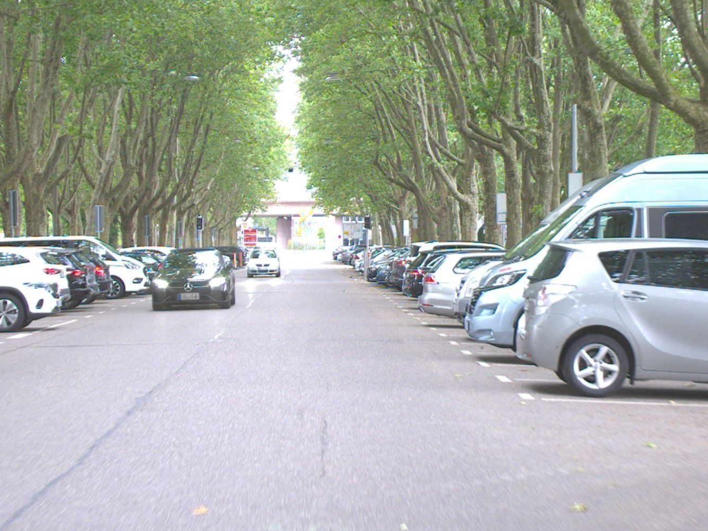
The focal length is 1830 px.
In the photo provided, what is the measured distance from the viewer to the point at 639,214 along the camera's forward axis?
2299cm

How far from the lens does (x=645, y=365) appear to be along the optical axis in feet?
60.1

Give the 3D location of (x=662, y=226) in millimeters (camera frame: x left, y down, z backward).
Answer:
(-3859, -484, -22893)

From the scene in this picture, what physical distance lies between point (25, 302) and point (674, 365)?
55.9 feet

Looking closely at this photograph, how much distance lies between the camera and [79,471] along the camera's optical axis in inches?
482

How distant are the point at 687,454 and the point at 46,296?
2052 centimetres

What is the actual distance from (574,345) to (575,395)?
1.86 ft

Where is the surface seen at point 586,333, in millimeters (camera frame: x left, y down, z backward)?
(-2309, 671, -18135)

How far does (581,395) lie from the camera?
729 inches

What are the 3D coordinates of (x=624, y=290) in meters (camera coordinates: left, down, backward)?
(-2.69, 0.25, -18.19)

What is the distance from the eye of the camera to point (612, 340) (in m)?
18.1

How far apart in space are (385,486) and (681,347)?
7111 millimetres

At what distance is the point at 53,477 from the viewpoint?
12082mm

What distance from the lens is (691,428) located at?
15.7m

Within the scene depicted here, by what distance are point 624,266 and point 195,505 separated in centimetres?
861

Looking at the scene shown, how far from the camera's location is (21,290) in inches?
1292

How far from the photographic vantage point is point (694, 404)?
18121 millimetres

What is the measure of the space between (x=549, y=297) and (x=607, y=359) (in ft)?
3.00
